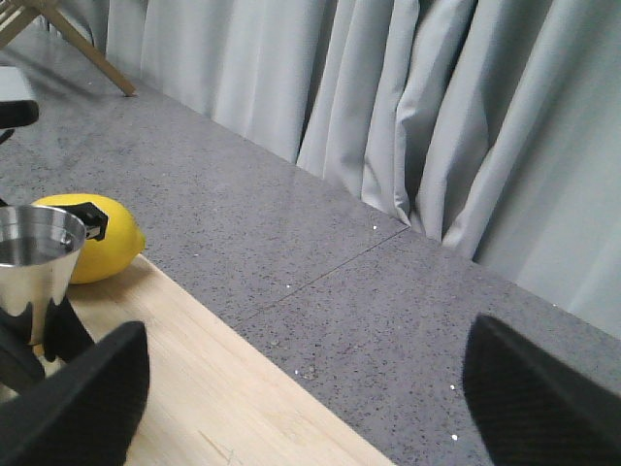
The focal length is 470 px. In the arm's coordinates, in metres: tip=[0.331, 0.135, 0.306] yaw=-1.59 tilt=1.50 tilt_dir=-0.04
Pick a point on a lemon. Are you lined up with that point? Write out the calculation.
Lemon: pixel (104, 257)
Spot straight below the gripper: below the image
Gap right in the image ≈ -0.125 m
Gap up in the image ≈ 0.204 m
Image right, in the arm's axes = (cos(yaw), sin(yaw)) = (cos(-1.59), sin(-1.59)) = (-0.019, -1.000)
Image up, in the arm's axes = (-sin(yaw), cos(yaw)) = (1.000, -0.019)
Move = gap right × image right + gap up × image up = -0.125 × (-0.019, -1.000) + 0.204 × (1.000, -0.019) = (0.206, 0.121) m
Goal = tip + move = (0.331, 0.135) + (0.206, 0.121) = (0.537, 0.256) m
Length of the move = √(0.206² + 0.121²) = 0.239 m
Lined up (within 0.02 m)? 0.239 ≥ 0.02, so no
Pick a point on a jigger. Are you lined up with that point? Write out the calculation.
Jigger: pixel (42, 238)
Spot straight below the gripper: below the image
Gap right in the image ≈ -0.117 m
Gap up in the image ≈ 0.105 m
Image right, in the arm's axes = (cos(yaw), sin(yaw)) = (cos(-1.59), sin(-1.59)) = (-0.019, -1.000)
Image up, in the arm's axes = (-sin(yaw), cos(yaw)) = (1.000, -0.019)
Move = gap right × image right + gap up × image up = -0.117 × (-0.019, -1.000) + 0.105 × (1.000, -0.019) = (0.107, 0.115) m
Goal = tip + move = (0.331, 0.135) + (0.107, 0.115) = (0.438, 0.250) m
Length of the move = √(0.107² + 0.115²) = 0.157 m
Lined up (within 0.02 m)? 0.157 ≥ 0.02, so no
